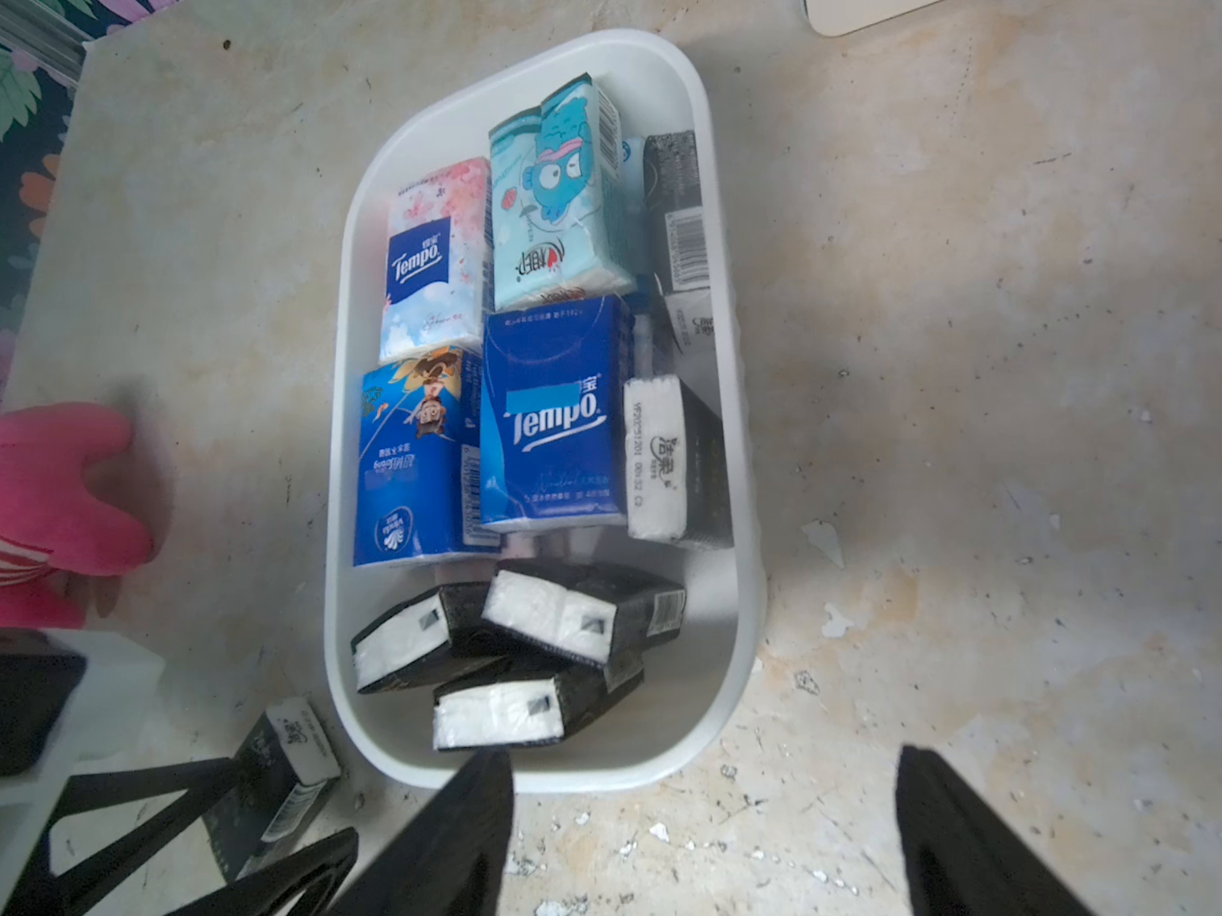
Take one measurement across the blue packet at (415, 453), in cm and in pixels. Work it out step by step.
Real size ≈ 7.3 cm
Edges: (406, 359), (427, 562)
Size in the image = sqrt((427 - 406)^2 + (562 - 359)^2) = 204 px
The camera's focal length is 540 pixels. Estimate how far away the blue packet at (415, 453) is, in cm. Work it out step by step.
Depth = focal length * real size / size in the image = 540 * 7.3 / 204 = 19.3 cm
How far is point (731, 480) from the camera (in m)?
0.156
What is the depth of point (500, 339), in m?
0.192
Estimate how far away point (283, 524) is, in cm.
30.7
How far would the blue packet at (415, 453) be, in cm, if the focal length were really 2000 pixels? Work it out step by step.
Depth = focal length * real size / size in the image = 2000 * 7.3 / 204 = 71.6 cm
